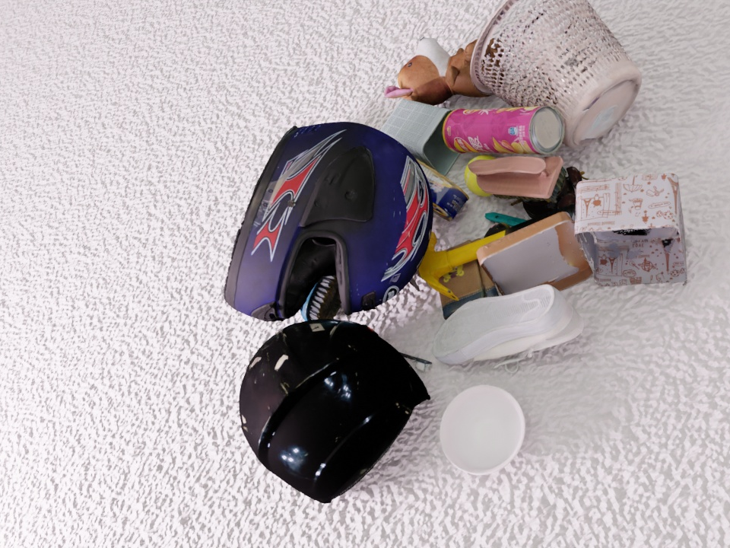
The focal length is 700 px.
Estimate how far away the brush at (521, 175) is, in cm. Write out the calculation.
Opposite edges: (468, 166), (562, 168)
Real span across the line of sight ≈ 13.7 cm
Span in pixels = √((562 − 468)² + (168 − 166)²) = 94 px
Depth = focal length × real span / span in pixels = 700 × 13.7 / 94 = 102.0 cm
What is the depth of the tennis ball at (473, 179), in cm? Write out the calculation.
Opposite edges: (481, 154), (481, 197)
Real span across the line of sight ≈ 6.7 cm
Span in pixels = 197 − 154 = 43 px
Depth = focal length × real span / span in pixels = 700 × 6.7 / 43 = 109.1 cm
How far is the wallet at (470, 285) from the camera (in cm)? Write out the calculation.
Opposite edges: (442, 316), (499, 290)
Real span across the line of sight ≈ 9.6 cm
Span in pixels = √((499 − 442)² + (316 − 290)²) = 63 px
Depth = focal length × real span / span in pixels = 700 × 9.6 / 63 = 106.7 cm
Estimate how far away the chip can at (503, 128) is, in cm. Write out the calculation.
Opposite edges: (442, 130), (564, 130)
Real span across the line of sight ≈ 18.6 cm
Span in pixels = 564 − 442 = 122 px
Depth = focal length × real span / span in pixels = 700 × 18.6 / 122 = 106.7 cm
